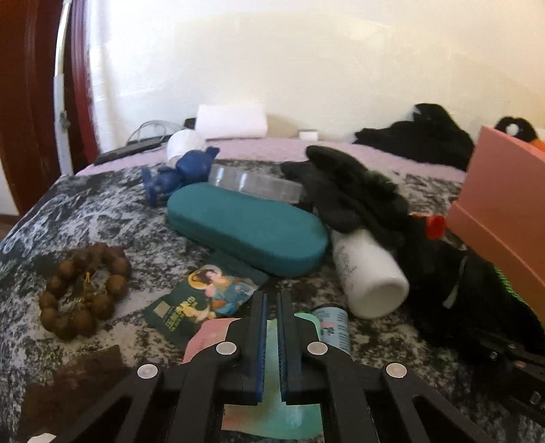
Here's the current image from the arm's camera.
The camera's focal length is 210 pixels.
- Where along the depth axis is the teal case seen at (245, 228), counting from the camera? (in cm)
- About 18.0 cm
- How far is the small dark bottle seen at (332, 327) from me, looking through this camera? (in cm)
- About 11.3 cm
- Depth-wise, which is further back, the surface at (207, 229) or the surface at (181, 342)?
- The surface at (207, 229)
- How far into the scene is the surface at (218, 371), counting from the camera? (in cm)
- About 6.3 cm
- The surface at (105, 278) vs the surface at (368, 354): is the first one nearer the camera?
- Nope
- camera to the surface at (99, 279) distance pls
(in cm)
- About 15.5 cm
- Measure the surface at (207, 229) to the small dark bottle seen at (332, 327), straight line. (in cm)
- About 12.9 cm
